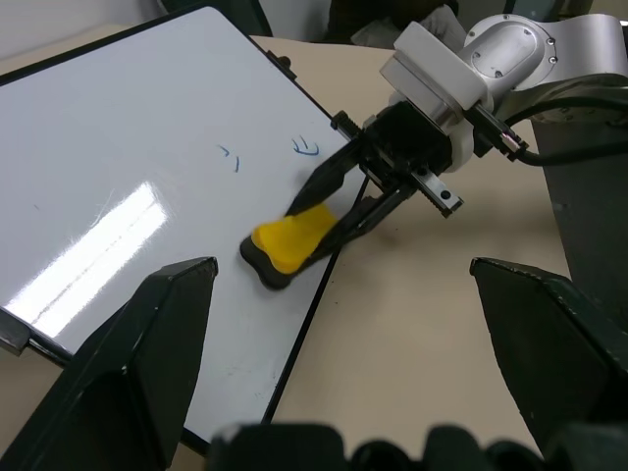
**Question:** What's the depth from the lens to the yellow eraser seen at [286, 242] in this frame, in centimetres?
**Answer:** about 25.7 centimetres

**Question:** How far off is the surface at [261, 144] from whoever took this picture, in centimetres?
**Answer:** about 30.6 centimetres

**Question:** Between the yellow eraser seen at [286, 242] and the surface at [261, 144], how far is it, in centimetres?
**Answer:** about 9.4 centimetres

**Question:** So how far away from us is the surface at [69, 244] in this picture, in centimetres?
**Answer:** about 18.4 centimetres

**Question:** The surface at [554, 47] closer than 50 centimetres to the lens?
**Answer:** yes

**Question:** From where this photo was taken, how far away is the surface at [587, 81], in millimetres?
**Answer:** about 246 millimetres

